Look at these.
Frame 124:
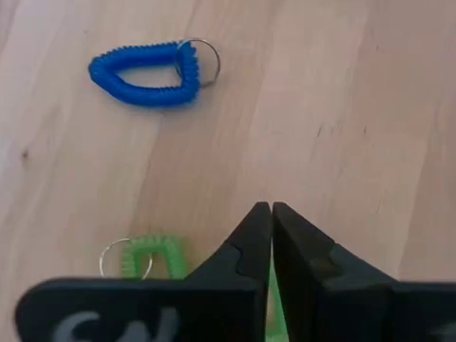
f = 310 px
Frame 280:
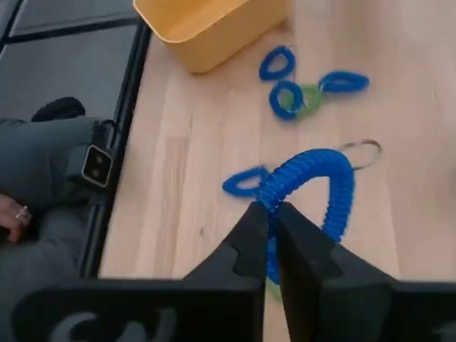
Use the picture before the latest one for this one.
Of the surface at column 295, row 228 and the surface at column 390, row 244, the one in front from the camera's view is the surface at column 295, row 228.
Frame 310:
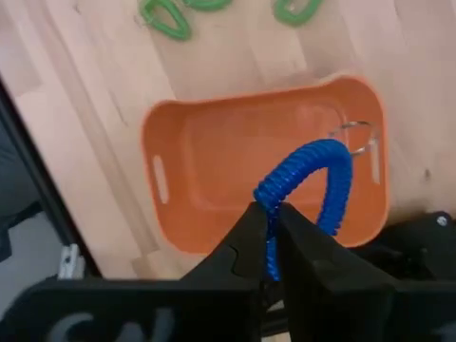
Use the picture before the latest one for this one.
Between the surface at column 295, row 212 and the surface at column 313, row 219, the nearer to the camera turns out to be the surface at column 295, row 212.
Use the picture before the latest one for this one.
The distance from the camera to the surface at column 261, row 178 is 359 mm.
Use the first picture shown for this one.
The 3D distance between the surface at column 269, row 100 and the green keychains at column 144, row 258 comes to 105 mm.
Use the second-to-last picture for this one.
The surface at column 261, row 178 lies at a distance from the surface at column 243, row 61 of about 182 mm.
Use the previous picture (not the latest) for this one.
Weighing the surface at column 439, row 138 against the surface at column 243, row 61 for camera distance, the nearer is the surface at column 439, row 138.
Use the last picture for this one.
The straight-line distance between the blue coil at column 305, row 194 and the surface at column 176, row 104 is 166 mm.
